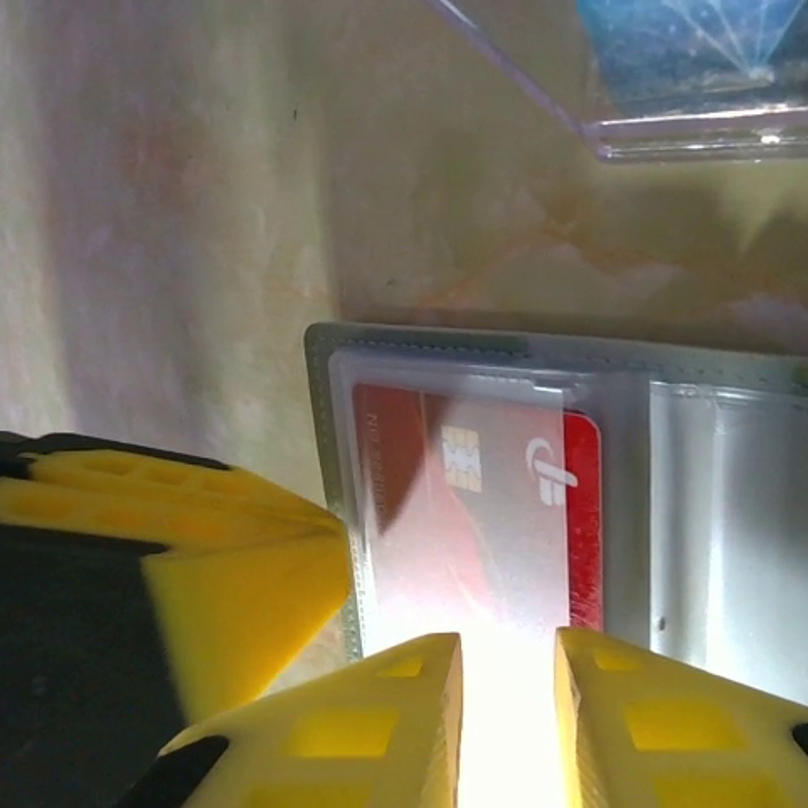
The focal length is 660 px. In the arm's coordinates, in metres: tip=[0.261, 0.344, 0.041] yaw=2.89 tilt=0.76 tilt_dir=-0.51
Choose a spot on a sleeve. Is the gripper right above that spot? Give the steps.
Sleeve: at (475, 505)
Going straight down, the gripper lands at: (585, 607)
Offset right in the picture ≈ -0.024 m
Offset up in the picture ≈ 0.011 m
Picture right, in the arm's axes = (cos(yaw), sin(yaw)) = (cos(2.89), sin(2.89)) = (-0.969, 0.249)
Picture up, in the arm's axes = (-sin(yaw), cos(yaw)) = (-0.249, -0.969)
Move = offset right × picture right + offset up × picture up = -0.024 × (-0.969, 0.249) + 0.011 × (-0.249, -0.969) = (0.021, -0.017) m
New position = tip + move = (0.261, 0.344) + (0.021, -0.017) = (0.282, 0.327) m
Distance to move = √(0.021² + (-0.017)²) = 0.027 m
Lined up (within 0.02 m)? 0.027 ≥ 0.02, so no
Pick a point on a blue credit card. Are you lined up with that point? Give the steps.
Blue credit card: at (692, 42)
Going straight down, the gripper lands at: (585, 607)
Offset right in the picture ≈ 0.019 m
Offset up in the picture ≈ 0.078 m
Picture right, in the arm's axes = (cos(yaw), sin(yaw)) = (cos(2.89), sin(2.89)) = (-0.969, 0.249)
Picture up, in the arm's axes = (-sin(yaw), cos(yaw)) = (-0.249, -0.969)
Move = offset right × picture right + offset up × picture up = 0.019 × (-0.969, 0.249) + 0.078 × (-0.249, -0.969) = (-0.038, -0.071) m
New position = tip + move = (0.261, 0.344) + (-0.038, -0.071) = (0.223, 0.273) m
Distance to move = √((-0.038)² + (-0.071)²) = 0.081 m
Lined up (within 0.02 m)? 0.081 ≥ 0.02, so no
